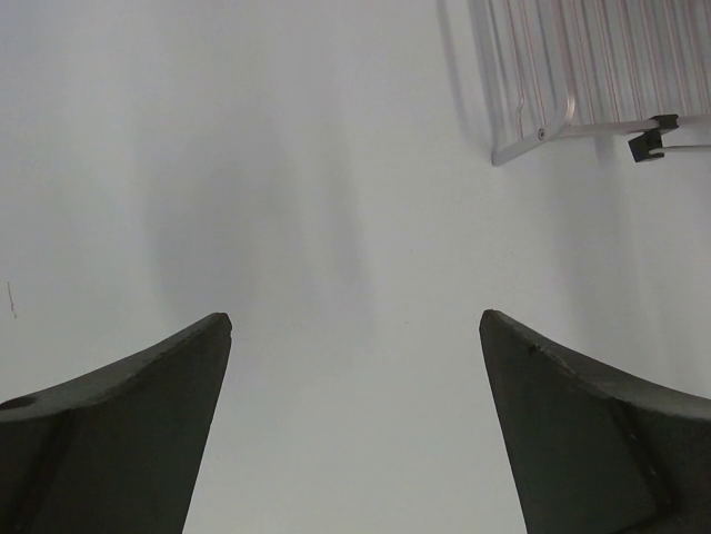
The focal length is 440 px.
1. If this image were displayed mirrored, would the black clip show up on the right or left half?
Left.
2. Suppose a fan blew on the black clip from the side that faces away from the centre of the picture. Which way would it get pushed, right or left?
Left.
